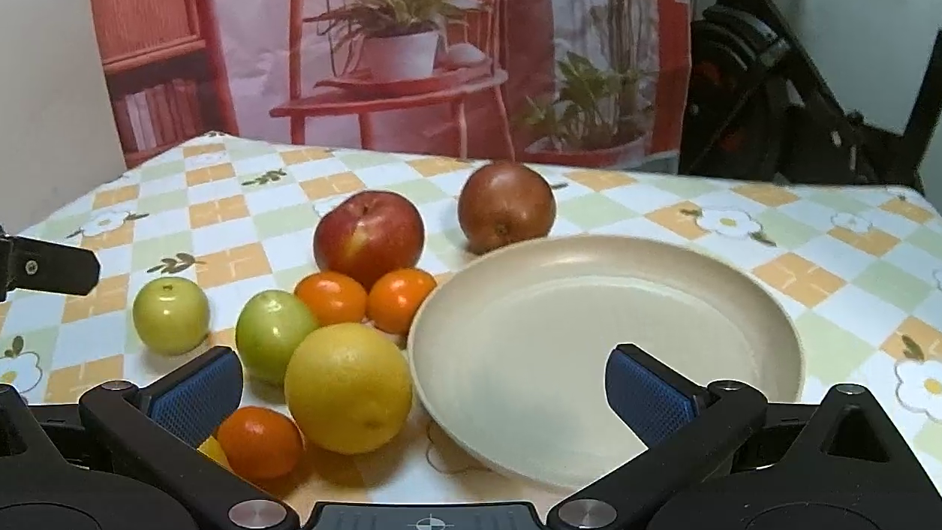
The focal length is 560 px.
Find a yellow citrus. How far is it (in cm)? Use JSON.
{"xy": [349, 389], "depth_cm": 21.1}
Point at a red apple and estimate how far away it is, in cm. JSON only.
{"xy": [368, 239], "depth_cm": 31.9}
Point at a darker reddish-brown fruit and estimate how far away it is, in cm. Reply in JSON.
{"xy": [505, 209], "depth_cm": 35.3}
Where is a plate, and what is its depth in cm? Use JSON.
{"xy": [771, 332], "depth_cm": 24.2}
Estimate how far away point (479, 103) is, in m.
1.072
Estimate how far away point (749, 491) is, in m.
0.055
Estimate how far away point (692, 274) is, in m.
0.304
